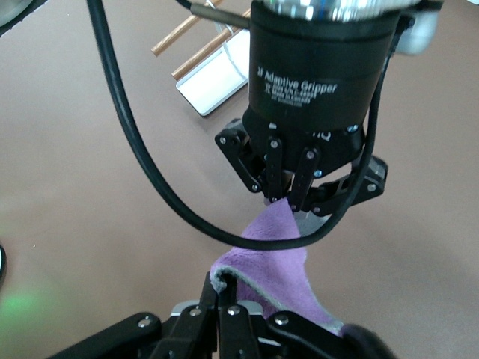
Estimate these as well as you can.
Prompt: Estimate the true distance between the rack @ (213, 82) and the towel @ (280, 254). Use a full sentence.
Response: Between the rack @ (213, 82) and the towel @ (280, 254), the distance is 0.457 m.

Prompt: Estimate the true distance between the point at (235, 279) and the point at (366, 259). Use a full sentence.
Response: Between the point at (235, 279) and the point at (366, 259), the distance is 0.305 m.

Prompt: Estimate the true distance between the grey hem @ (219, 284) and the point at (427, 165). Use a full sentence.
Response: Between the grey hem @ (219, 284) and the point at (427, 165), the distance is 0.402 m.

